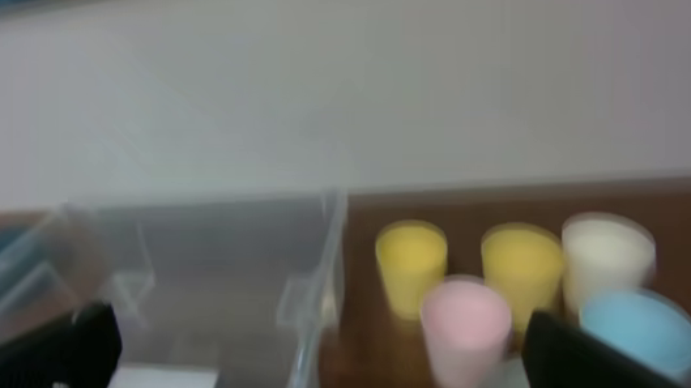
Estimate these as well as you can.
Give me the depth of point <436, 120>.
[A] 6.3 cm [B] 13.4 cm [C] 28.5 cm [D] 60.6 cm
=> D
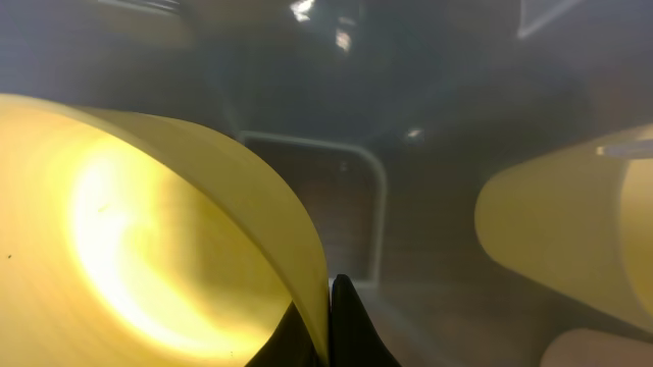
Give me the depth of point <514, 37>.
[A] 20.2 cm [B] 11.5 cm
=> A
